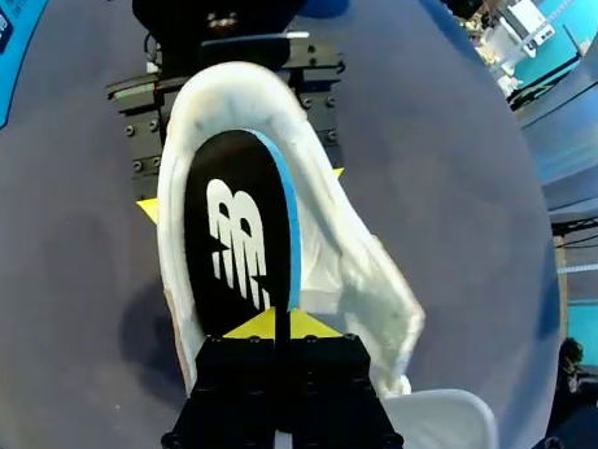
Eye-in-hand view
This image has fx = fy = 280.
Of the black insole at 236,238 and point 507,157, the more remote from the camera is point 507,157.
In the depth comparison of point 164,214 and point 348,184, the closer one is point 164,214.
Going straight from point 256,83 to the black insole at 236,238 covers 0.062 m.
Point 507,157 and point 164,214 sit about 0.370 m from each other.
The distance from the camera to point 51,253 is 0.155 m.
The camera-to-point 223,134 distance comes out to 0.105 m.
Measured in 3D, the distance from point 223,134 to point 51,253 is 0.190 m.
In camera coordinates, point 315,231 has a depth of 0.122 m.
